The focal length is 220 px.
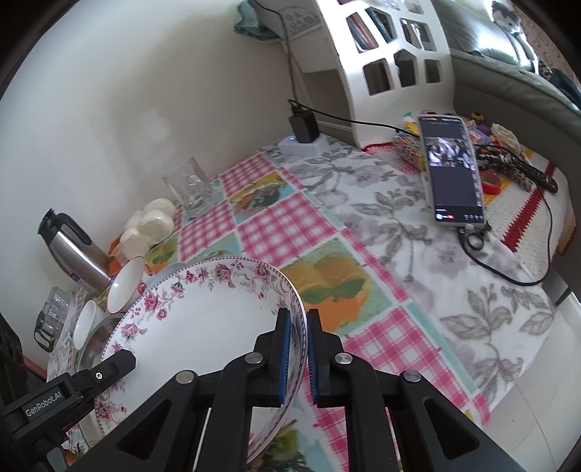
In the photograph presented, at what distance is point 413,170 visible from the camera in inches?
12.93

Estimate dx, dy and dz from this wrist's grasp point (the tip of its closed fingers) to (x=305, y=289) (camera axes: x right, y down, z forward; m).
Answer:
(0.011, 0.001, 0.119)

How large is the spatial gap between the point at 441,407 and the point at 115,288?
45.3 centimetres

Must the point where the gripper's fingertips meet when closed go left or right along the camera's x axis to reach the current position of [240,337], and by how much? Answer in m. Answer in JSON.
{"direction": "left", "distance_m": 0.039}

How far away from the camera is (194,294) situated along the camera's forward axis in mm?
184

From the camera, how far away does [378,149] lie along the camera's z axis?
15.14 inches

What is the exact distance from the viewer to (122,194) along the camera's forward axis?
503mm

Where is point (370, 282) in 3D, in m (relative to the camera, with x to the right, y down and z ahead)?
(0.080, 0.028, 0.226)

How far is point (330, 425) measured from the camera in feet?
0.487

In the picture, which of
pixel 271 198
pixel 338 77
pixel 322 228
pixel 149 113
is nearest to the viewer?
pixel 322 228

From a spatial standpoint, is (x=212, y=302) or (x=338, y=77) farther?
(x=338, y=77)

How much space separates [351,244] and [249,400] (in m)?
0.228

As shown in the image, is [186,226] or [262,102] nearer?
[186,226]

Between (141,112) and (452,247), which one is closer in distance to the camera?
(452,247)

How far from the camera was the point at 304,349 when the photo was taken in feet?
0.331

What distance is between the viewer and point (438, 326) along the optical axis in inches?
6.72

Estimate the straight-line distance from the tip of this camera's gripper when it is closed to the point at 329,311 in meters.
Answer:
0.101

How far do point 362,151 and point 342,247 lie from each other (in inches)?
9.81

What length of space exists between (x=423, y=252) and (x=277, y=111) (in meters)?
0.566

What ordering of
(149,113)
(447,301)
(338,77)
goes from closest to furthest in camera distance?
(447,301) → (149,113) → (338,77)

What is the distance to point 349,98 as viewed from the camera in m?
0.323

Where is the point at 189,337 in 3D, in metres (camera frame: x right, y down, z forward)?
(-0.087, 0.068, 0.162)

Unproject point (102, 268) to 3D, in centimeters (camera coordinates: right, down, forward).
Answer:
(-52.0, 3.4, 43.6)

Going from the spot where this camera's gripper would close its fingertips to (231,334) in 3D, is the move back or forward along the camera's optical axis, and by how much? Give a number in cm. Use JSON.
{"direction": "forward", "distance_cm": 2.2}

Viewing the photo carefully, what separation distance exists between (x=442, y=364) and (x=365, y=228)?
0.185 meters

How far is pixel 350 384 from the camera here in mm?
63

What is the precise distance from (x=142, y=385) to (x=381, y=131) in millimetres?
539
